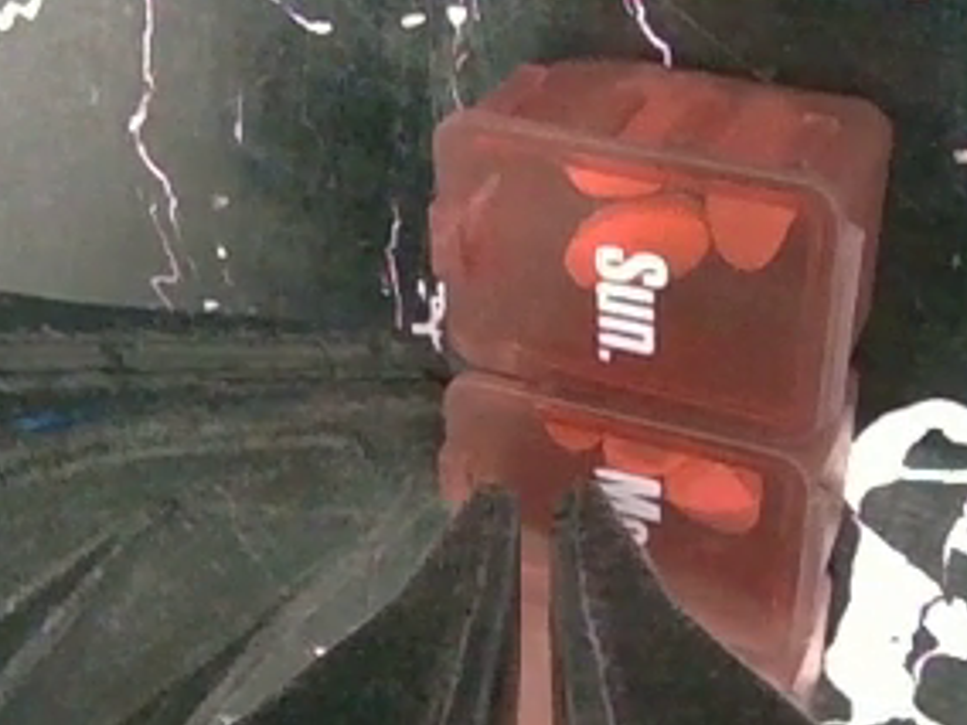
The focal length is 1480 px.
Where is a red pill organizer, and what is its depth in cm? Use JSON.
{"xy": [652, 216], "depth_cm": 13.1}
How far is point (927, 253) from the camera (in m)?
0.147
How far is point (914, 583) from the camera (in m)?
0.169
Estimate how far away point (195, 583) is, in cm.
14.6
